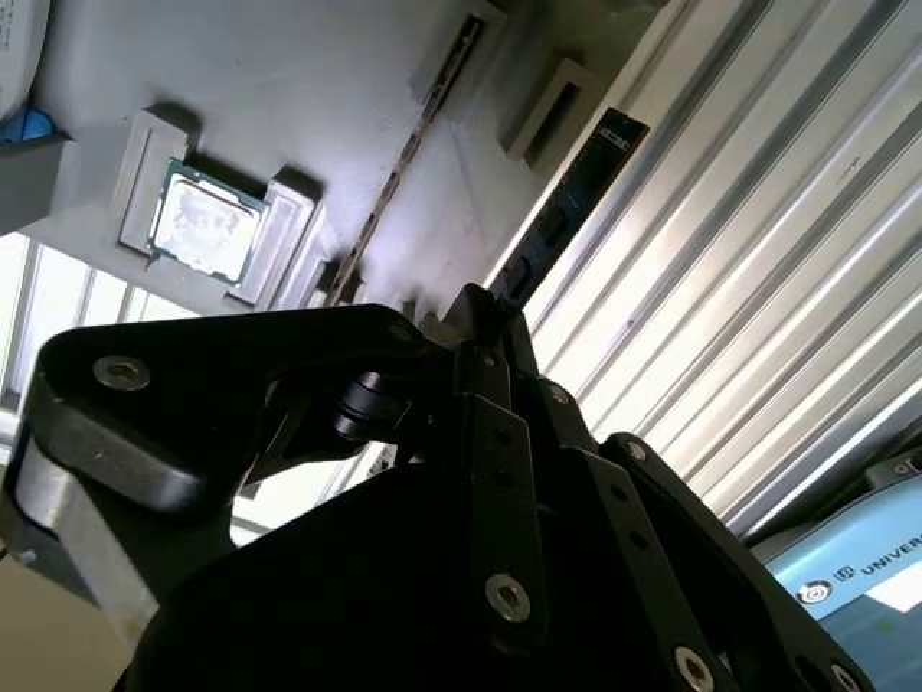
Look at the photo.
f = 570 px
Let me know the length of the thin dark stick.

2.1 in.

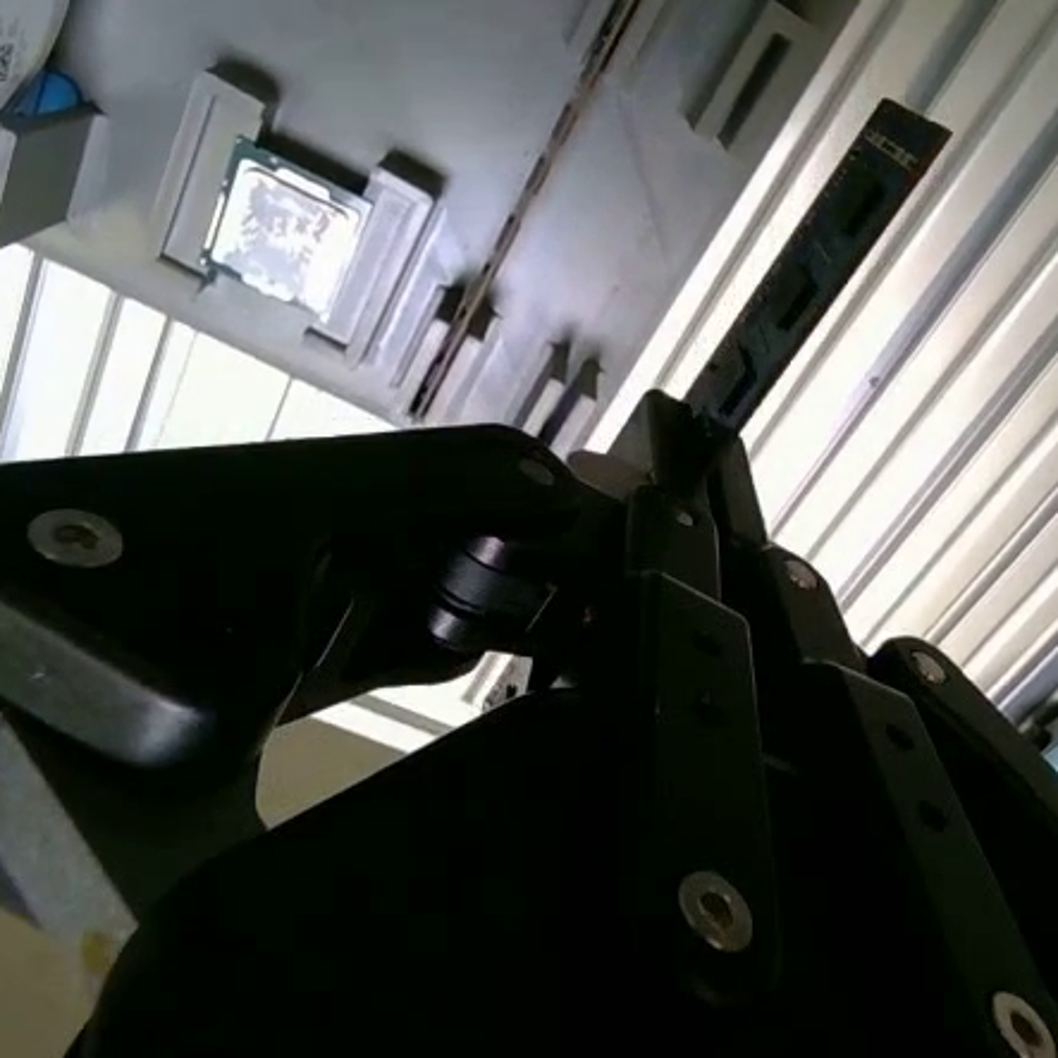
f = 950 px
Let me know the length of the ram.

2.1 in.

